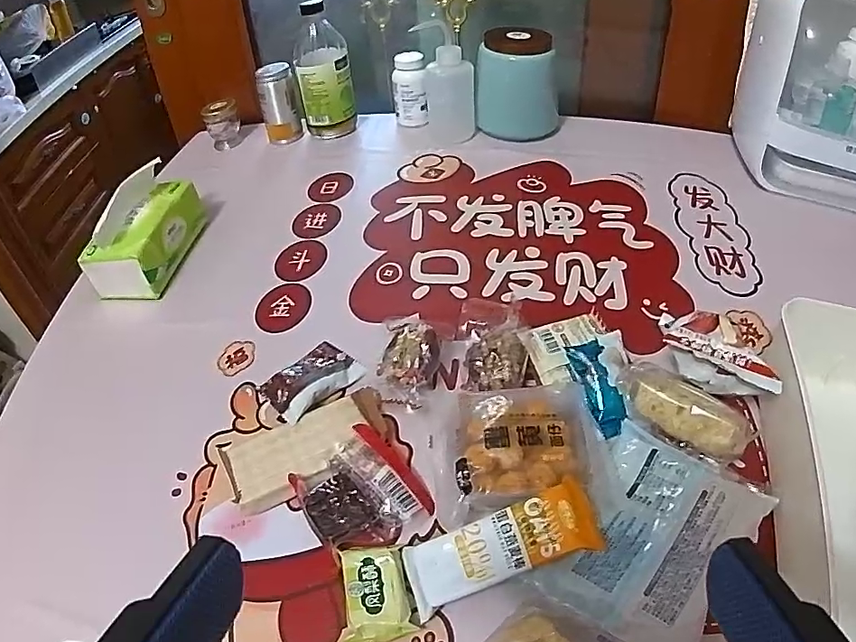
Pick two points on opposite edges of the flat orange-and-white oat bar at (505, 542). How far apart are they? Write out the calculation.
Actual size ≈ 12.0 cm
Endpoints: (409, 581), (591, 508)
Size in the image = √((591 - 409)² + (581 - 508)²) = 196 px
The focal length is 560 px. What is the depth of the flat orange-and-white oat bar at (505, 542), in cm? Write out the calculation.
Depth = focal length × actual size / size in the image = 560 × 12.0 / 196 = 34.3 cm
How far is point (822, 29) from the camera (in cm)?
43.7
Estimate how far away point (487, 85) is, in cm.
61.2
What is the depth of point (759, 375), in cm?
35.6
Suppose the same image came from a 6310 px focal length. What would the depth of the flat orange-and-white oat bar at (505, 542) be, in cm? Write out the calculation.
Depth = focal length × actual size / size in the image = 6310 × 12.0 / 196 = 386.3 cm
